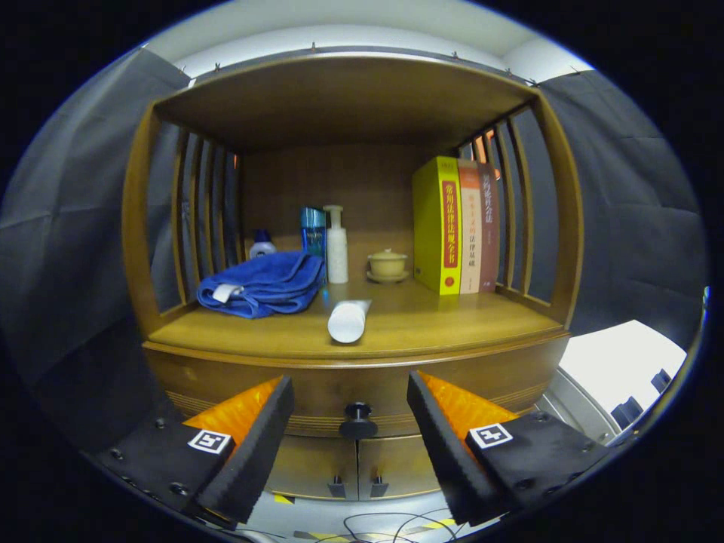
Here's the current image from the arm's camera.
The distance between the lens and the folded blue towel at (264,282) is thirty-two centimetres.
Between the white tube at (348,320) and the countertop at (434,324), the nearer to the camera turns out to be the white tube.
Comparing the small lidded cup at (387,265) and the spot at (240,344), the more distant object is the small lidded cup at (387,265).
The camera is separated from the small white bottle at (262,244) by fifty centimetres.
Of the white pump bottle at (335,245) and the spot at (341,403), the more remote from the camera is the white pump bottle at (335,245).
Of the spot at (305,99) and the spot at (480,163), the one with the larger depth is the spot at (480,163).
